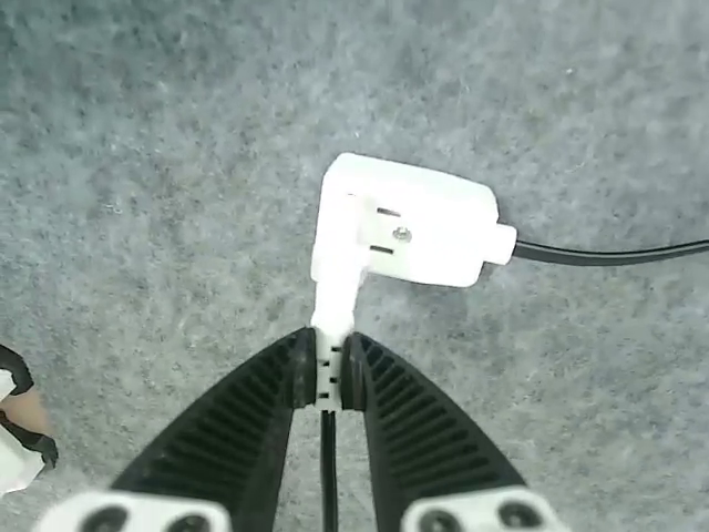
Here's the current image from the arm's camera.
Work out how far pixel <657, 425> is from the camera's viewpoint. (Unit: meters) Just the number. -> 0.190
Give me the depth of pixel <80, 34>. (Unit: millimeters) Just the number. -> 144
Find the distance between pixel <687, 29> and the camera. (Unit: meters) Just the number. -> 0.125
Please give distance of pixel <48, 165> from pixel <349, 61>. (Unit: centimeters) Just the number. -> 10.8
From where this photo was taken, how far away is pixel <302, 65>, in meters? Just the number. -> 0.141
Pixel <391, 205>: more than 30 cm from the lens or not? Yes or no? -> No.
